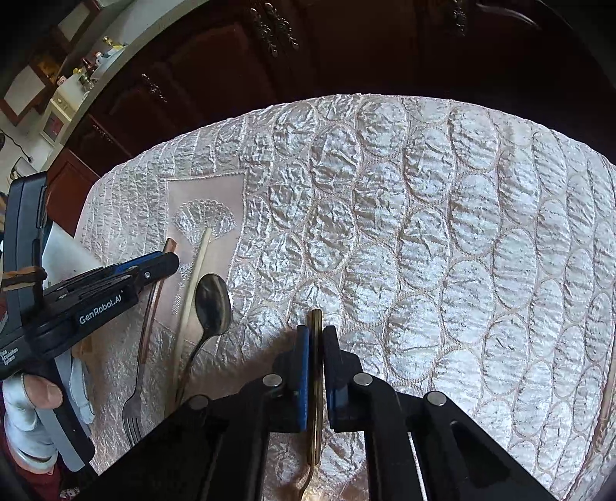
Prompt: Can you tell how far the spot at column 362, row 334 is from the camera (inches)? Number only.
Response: 4.8

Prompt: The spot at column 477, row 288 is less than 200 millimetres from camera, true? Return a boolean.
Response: True

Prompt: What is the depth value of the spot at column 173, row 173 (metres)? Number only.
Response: 0.184

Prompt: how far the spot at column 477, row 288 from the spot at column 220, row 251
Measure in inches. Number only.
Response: 6.7

